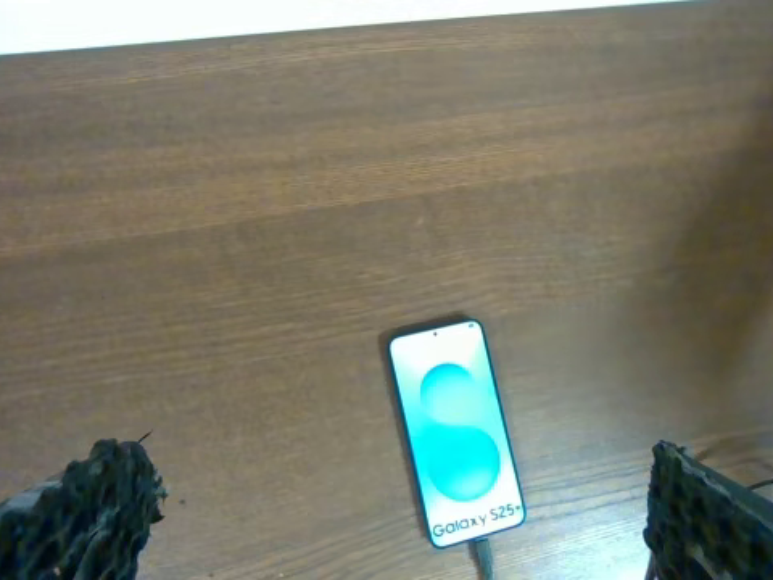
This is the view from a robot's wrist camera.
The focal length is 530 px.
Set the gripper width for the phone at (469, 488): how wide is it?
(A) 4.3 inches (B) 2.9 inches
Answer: B
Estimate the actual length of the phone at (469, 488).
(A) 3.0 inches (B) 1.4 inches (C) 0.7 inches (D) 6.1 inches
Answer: D
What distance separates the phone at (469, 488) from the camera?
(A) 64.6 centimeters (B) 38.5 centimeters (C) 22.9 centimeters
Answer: B
